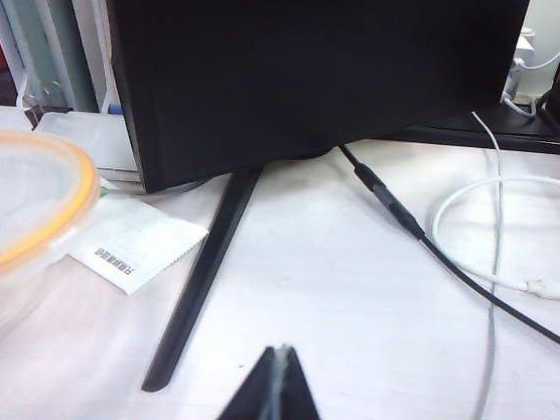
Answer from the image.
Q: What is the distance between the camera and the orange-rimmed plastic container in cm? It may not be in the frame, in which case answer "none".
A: It's roughly 24.2 centimeters from the lens.
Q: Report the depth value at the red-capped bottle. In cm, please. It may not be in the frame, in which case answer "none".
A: none
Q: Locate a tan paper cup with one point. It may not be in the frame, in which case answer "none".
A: none
